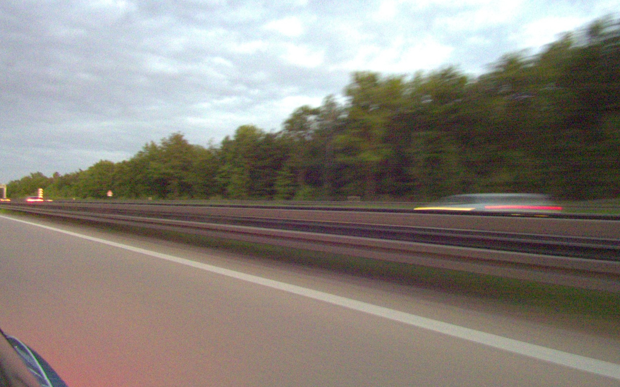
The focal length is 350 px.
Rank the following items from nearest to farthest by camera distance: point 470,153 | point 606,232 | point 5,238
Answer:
1. point 606,232
2. point 5,238
3. point 470,153

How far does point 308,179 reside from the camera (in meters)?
67.9

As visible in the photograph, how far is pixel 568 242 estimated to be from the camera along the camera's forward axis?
5457mm

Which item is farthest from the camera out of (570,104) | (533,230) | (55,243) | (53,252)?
(570,104)

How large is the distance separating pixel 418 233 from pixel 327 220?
1674 millimetres

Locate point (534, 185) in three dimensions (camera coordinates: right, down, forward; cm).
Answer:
(2138, -79, 3295)

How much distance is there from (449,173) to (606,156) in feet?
44.4

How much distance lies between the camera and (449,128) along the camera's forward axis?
139 feet

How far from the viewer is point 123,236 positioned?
13355mm

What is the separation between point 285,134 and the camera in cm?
6107

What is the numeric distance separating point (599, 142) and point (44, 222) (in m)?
48.2

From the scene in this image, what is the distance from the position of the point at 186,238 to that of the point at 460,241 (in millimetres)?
8651

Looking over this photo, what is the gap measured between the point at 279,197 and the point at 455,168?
33.3 meters

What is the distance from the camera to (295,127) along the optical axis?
59554mm

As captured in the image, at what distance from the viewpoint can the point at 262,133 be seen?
70091 mm

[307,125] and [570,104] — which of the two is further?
[307,125]

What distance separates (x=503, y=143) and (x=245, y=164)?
45.8 metres

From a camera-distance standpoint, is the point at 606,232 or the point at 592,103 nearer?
the point at 606,232

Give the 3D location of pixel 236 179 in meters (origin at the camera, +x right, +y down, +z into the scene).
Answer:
(-14.04, -2.66, 67.14)

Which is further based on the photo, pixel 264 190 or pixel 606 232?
pixel 264 190

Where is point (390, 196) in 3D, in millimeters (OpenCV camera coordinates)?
(11629, 475, 50386)

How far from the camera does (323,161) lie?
55.4 m

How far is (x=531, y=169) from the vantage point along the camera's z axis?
108 ft
